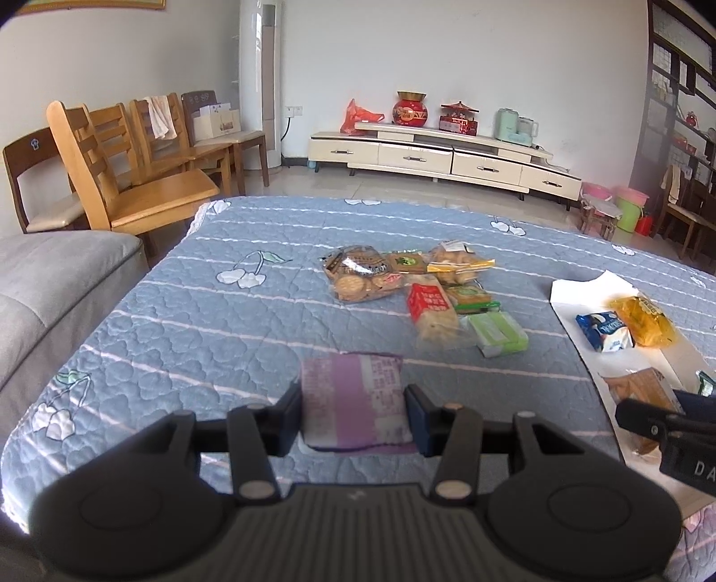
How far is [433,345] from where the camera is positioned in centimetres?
31.3

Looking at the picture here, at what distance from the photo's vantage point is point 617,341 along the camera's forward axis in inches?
11.34

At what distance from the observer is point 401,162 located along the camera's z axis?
2.420 m

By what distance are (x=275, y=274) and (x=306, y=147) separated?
2754 mm

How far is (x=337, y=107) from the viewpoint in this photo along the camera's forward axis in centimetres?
246.3

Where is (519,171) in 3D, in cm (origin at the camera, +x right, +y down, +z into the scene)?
(130.3, -113.0, 227.4)

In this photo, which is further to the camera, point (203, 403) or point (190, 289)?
point (190, 289)

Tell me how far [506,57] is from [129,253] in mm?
2907

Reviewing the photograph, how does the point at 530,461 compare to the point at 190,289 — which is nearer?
the point at 530,461

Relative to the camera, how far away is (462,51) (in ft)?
6.479

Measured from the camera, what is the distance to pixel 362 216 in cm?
56.0

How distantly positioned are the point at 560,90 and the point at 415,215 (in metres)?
2.730

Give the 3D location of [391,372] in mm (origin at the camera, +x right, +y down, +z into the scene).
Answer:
(15, 26, 145)

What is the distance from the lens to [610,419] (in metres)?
0.232

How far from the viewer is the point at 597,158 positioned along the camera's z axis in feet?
7.234

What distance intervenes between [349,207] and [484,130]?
245.1cm

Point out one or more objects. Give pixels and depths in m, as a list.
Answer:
- purple packet (353, 403): 0.133 m

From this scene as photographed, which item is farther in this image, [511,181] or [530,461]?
[511,181]
